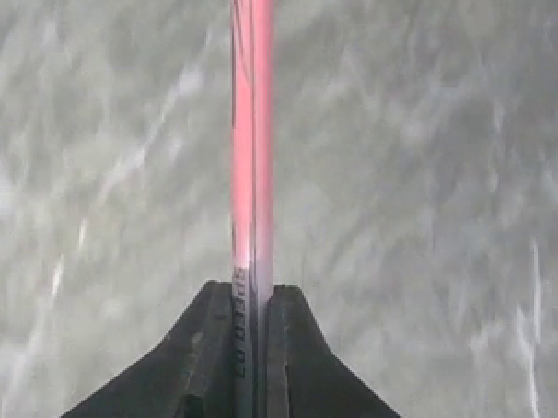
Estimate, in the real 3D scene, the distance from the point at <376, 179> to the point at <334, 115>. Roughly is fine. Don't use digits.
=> one inch
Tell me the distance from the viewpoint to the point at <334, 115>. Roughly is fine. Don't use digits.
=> ten inches
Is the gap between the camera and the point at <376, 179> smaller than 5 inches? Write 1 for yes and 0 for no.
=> 0
